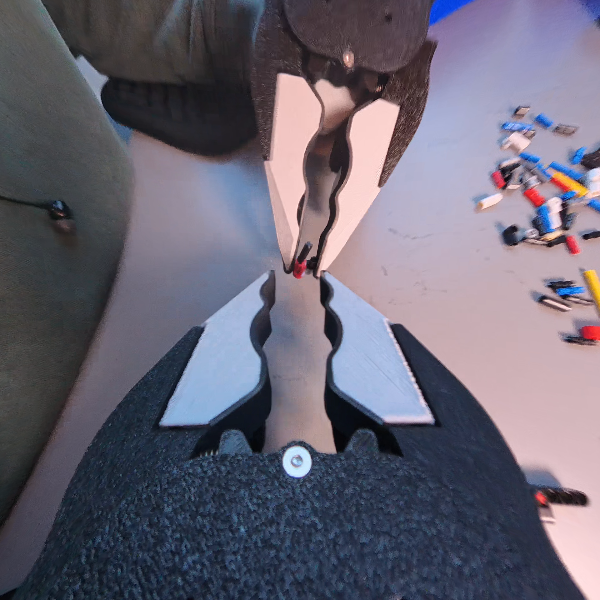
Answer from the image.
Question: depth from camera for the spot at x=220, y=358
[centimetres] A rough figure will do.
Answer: 8

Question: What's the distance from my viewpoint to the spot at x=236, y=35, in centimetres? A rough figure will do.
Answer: 20

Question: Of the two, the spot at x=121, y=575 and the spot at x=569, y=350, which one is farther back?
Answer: spot at x=569, y=350

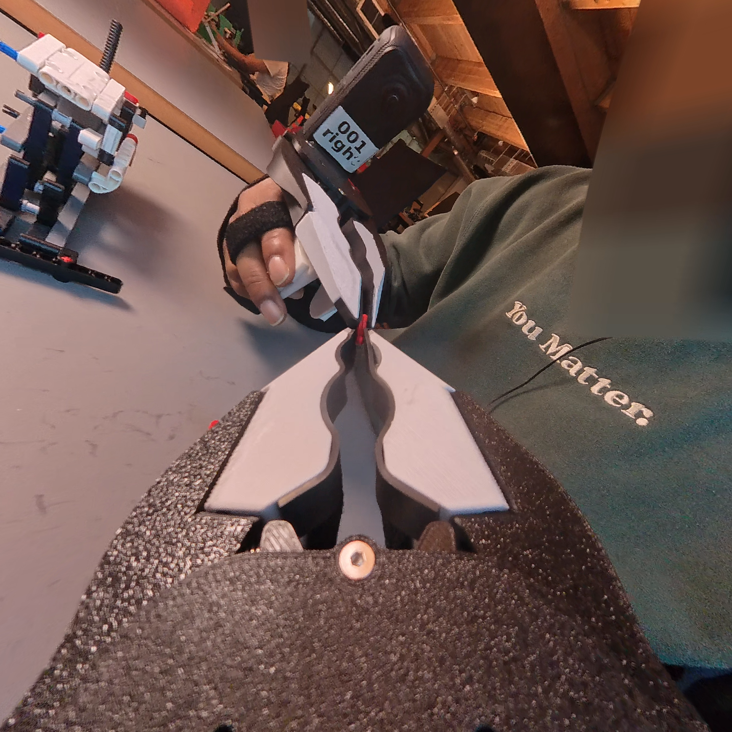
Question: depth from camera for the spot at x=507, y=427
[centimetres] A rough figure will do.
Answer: 24

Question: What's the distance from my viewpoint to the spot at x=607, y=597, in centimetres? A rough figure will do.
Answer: 5

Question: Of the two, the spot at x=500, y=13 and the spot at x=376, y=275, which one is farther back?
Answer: spot at x=500, y=13

